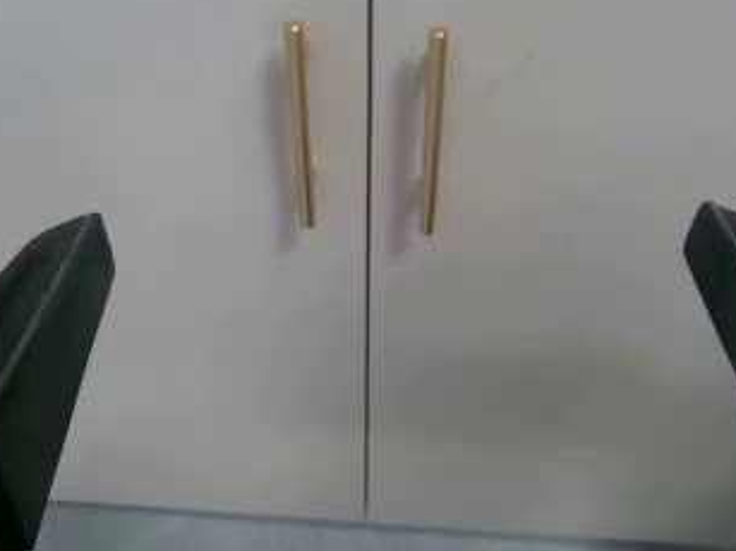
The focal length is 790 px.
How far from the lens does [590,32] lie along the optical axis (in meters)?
0.42

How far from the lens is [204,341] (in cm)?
61.6

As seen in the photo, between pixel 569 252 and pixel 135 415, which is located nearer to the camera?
pixel 569 252

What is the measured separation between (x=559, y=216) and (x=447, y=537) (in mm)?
522

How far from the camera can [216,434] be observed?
0.71m

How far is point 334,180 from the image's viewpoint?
0.50m

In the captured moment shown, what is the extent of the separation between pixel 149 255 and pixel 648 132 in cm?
34.4

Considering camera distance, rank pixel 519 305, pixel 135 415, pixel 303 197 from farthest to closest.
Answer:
1. pixel 135 415
2. pixel 519 305
3. pixel 303 197

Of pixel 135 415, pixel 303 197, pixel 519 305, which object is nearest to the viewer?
pixel 303 197

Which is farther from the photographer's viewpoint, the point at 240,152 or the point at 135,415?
the point at 135,415

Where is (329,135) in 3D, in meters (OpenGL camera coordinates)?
(-0.025, 0.086, -0.474)

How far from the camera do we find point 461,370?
625 millimetres

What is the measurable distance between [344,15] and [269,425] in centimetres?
39.6

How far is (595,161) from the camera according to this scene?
1.569ft

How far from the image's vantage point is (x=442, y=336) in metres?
0.60

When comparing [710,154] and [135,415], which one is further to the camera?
[135,415]

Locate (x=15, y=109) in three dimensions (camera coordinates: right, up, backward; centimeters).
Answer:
(-22.1, 10.4, -47.2)

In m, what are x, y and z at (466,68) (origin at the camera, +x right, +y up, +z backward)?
(0.054, 0.117, -0.438)

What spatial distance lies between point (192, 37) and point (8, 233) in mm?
224

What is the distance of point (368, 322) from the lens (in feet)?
1.94

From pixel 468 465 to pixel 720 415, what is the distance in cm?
22.1

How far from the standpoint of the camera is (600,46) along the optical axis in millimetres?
426

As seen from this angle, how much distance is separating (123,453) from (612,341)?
464 mm
